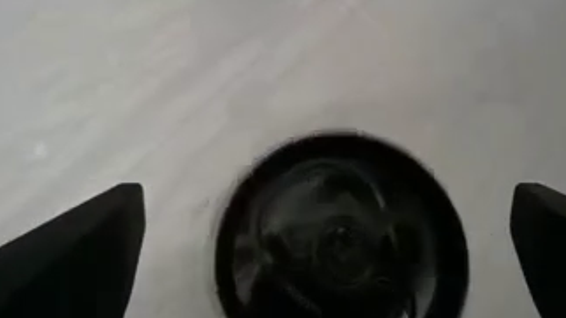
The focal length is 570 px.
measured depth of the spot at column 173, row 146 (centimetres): 28
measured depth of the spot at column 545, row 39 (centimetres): 33
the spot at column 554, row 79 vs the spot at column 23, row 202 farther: spot at column 554, row 79
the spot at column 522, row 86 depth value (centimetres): 32
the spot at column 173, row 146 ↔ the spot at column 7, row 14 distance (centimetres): 11
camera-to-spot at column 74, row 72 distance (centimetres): 27
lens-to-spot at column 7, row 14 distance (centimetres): 27
